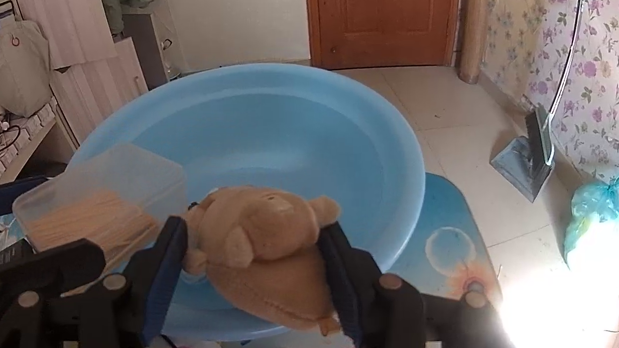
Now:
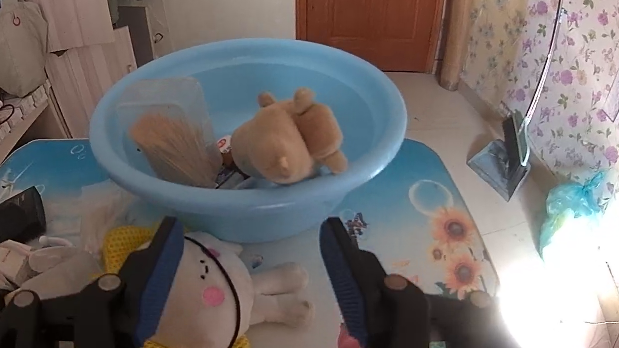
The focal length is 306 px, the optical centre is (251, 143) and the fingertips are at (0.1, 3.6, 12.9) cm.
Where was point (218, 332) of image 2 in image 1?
out of view
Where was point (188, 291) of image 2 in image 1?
out of view
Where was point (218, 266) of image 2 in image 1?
out of view
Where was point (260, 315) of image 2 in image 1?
out of view
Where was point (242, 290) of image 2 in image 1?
out of view
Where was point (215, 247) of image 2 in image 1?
[190, 344]
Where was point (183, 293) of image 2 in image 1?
out of view
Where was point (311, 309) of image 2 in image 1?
out of view
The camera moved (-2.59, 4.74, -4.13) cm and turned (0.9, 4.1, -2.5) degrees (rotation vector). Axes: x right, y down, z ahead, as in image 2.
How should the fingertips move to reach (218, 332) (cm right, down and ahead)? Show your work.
Match in image 1: out of view, so can't triangulate
Depth by eye ≈ 13.4 cm
Right of the camera ≈ -1.7 cm
Down from the camera ≈ 9.6 cm
From the fingertips = (right, down, depth) − fingertips = (-1.7, 9.6, 13.4) − (0.1, 3.6, 12.9) = (-1.8, 6.0, 0.5) cm
Would closing now pinch that exact spot? no
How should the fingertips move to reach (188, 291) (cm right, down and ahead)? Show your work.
Match in image 1: out of view, so can't triangulate
Depth by eye ≈ 13.8 cm
Right of the camera ≈ -3.1 cm
Down from the camera ≈ 7.4 cm
From the fingertips = (right, down, depth) − fingertips = (-3.1, 7.4, 13.8) − (0.1, 3.6, 12.9) = (-3.2, 3.8, 0.9) cm
Would closing now pinch that exact spot? no
